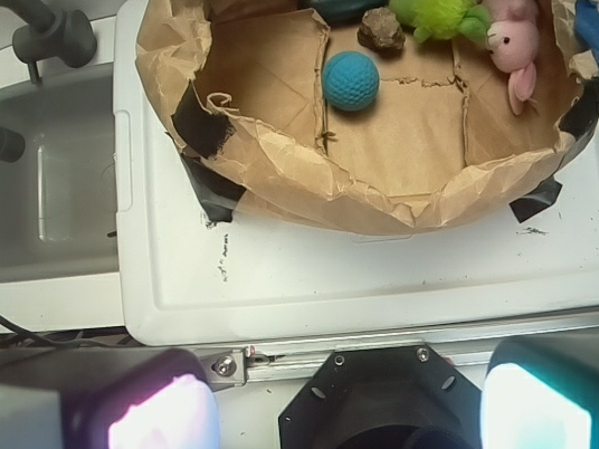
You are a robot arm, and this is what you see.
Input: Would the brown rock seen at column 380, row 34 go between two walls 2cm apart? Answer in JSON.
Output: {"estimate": false}
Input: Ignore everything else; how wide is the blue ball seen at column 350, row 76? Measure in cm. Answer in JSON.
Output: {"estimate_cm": 3.8}
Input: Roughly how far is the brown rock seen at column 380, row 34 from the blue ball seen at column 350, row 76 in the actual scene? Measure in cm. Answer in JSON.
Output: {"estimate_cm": 4.7}
